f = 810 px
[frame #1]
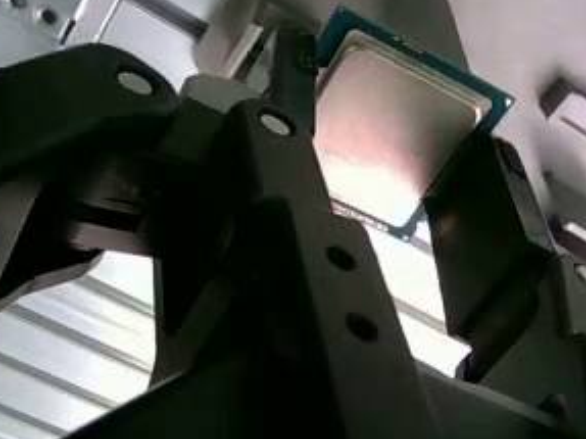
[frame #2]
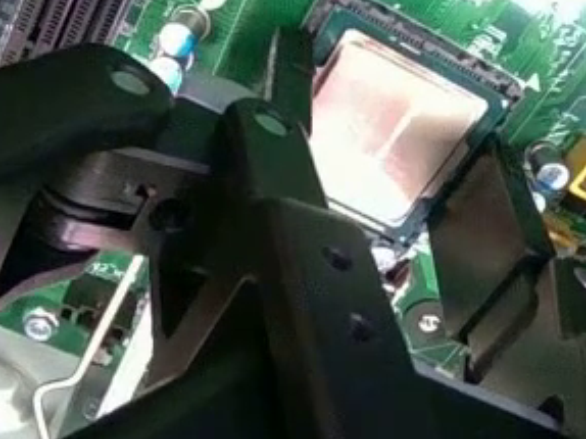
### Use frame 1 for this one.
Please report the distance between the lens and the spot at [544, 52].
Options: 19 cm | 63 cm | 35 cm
35 cm

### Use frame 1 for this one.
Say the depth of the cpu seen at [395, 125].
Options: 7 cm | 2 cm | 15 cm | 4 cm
15 cm

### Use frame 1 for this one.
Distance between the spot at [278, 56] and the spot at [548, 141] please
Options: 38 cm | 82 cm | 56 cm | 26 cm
26 cm

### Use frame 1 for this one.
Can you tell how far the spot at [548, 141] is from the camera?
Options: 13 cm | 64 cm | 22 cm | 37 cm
37 cm

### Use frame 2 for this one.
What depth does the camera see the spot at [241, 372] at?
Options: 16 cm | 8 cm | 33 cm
8 cm

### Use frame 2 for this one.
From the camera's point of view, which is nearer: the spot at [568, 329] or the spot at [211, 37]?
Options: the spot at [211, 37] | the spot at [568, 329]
the spot at [568, 329]

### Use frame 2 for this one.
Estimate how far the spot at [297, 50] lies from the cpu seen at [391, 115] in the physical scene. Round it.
2 cm

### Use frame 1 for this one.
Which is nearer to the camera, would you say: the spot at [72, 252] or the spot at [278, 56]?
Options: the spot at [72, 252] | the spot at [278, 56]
the spot at [72, 252]

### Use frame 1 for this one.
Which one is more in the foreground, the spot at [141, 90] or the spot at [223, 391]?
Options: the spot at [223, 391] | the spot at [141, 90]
the spot at [223, 391]

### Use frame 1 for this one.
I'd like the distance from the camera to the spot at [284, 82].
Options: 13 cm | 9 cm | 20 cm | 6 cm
13 cm

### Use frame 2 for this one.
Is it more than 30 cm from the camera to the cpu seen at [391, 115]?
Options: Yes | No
No

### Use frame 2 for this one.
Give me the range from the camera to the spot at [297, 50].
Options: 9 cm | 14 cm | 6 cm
14 cm

